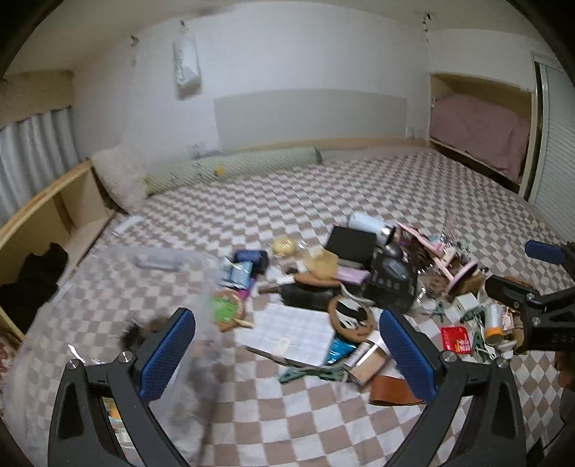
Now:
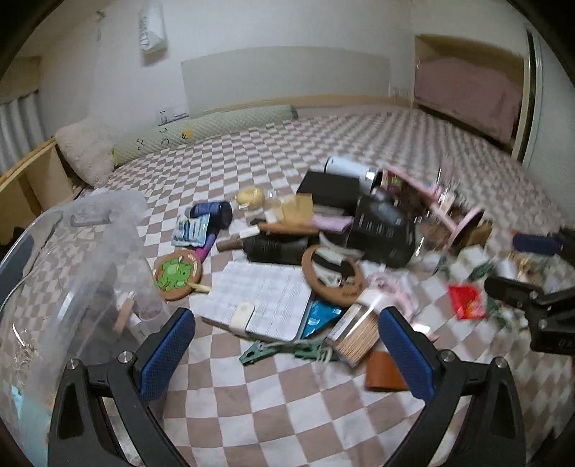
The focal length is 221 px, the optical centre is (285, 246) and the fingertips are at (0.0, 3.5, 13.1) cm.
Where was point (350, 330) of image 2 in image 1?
[361, 360]
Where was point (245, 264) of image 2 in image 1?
[282, 306]
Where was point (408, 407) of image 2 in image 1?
[401, 417]
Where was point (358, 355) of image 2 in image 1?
[366, 377]
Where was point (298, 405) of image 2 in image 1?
[321, 412]
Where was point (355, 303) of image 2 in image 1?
[366, 341]
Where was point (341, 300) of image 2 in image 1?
[356, 338]
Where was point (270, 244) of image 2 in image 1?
[304, 293]
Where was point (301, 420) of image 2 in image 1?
[322, 423]
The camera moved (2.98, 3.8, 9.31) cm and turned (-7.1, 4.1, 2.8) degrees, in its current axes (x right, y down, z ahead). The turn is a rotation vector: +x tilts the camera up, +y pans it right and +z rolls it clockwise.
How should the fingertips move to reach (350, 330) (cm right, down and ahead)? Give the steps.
Same point in image 1: (361, 360)
Lens distortion: too large to triangulate
Estimated depth ≈ 21.9 cm
Right of the camera ≈ 7.0 cm
Down from the camera ≈ 9.1 cm
Offset = (right, down, depth) - fingertips = (7.0, 9.1, 21.9) - (0.0, 3.5, 13.1) = (7.0, 5.6, 8.8) cm
Between the fingers? no
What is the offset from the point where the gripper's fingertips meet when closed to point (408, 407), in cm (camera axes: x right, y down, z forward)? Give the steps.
Same point in image 1: (401, 417)
Lens distortion: too large to triangulate
Estimated depth ≈ 16.5 cm
Right of the camera ≈ 13.5 cm
Down from the camera ≈ 17.8 cm
Offset = (right, down, depth) - fingertips = (13.5, 17.8, 16.5) - (0.0, 3.5, 13.1) = (13.5, 14.3, 3.4) cm
Between the fingers? no
